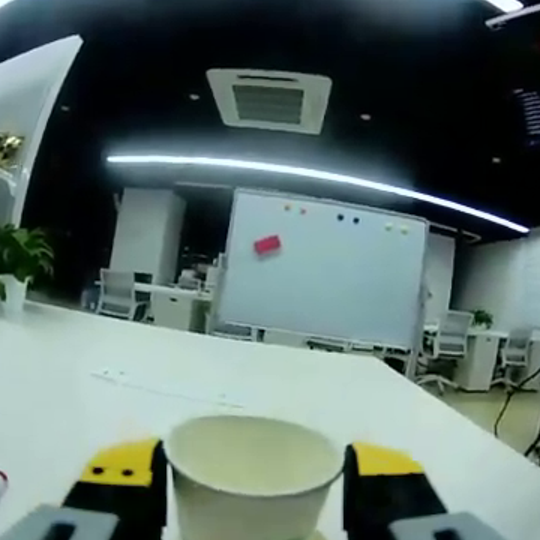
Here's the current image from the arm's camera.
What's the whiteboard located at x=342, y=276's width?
about 57.9 centimeters
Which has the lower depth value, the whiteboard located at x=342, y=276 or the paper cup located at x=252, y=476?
the paper cup
